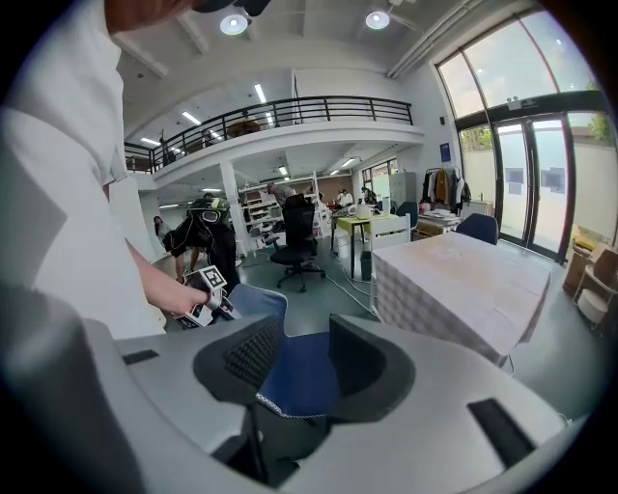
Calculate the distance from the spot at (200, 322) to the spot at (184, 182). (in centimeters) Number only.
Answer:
587.0
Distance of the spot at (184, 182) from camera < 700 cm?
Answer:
yes
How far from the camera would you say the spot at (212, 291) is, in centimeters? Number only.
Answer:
31.0
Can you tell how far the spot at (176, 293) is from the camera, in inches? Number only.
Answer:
9.7
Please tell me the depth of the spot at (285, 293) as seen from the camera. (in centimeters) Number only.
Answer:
174.7
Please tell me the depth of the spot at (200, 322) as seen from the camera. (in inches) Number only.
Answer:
10.0
